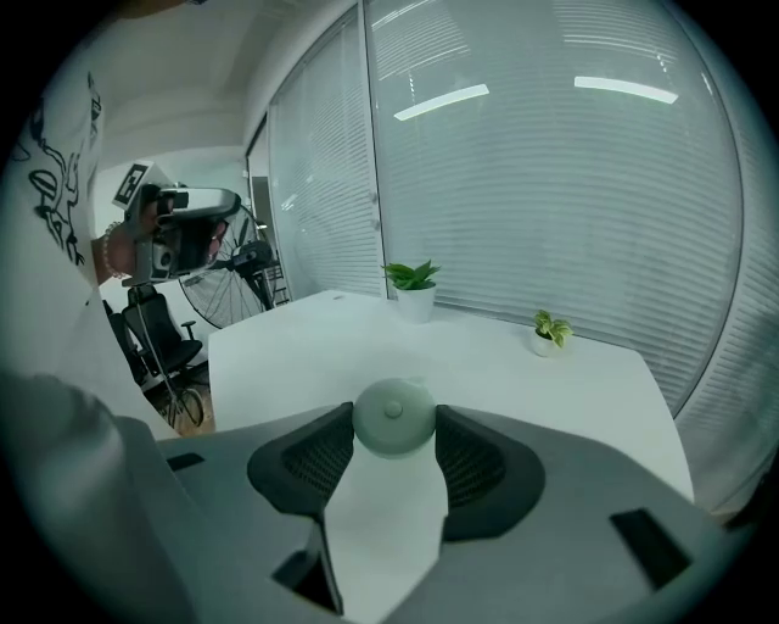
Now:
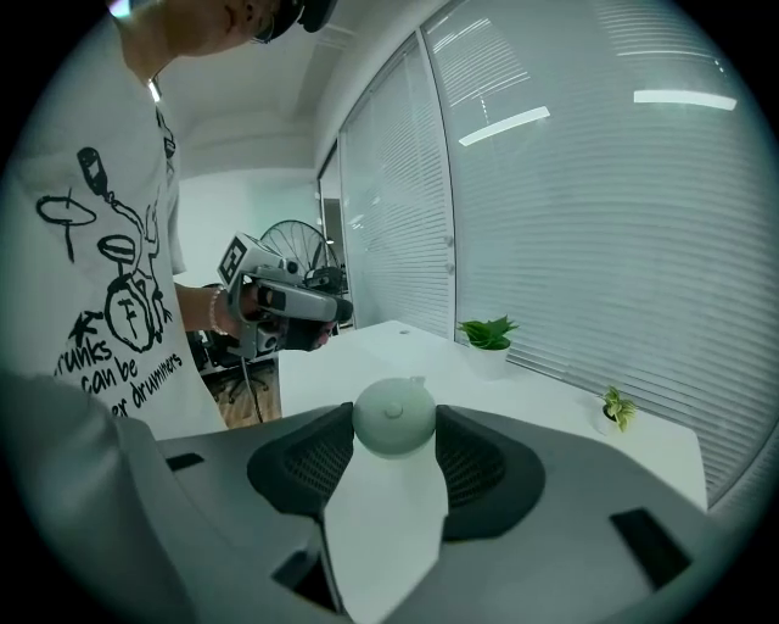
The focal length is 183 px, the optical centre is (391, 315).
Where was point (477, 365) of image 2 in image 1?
[408, 312]
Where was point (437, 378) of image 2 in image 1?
[370, 329]
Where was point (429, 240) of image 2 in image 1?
[356, 203]
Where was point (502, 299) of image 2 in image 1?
[427, 250]
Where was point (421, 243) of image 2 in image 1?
[349, 207]
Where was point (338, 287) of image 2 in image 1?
[268, 261]
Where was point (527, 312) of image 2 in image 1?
[451, 259]
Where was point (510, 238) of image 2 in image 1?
[431, 191]
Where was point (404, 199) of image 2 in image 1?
[332, 166]
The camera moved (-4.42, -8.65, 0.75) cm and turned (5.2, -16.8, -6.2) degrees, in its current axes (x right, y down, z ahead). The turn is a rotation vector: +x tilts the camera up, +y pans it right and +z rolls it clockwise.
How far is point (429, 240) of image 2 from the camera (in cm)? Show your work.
Same point in image 1: (356, 203)
Lens distortion: too large to triangulate
Estimated depth ≈ 71.1 cm
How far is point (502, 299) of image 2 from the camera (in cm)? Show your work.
Same point in image 1: (427, 250)
Lens distortion: too large to triangulate
Estimated depth ≈ 51.8 cm
